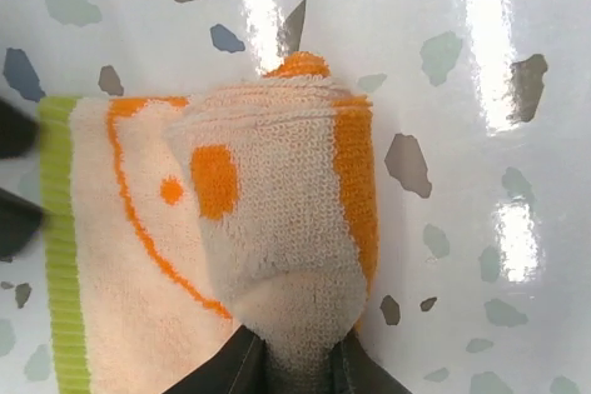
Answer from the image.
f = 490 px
To grab the towel at (220, 218), do I steer left or right?
(A) left
(B) right
A
Advance the TCP 0.7 inches along its approach direction: would it remain short of the towel at (220, 218)?
(A) No
(B) Yes
A
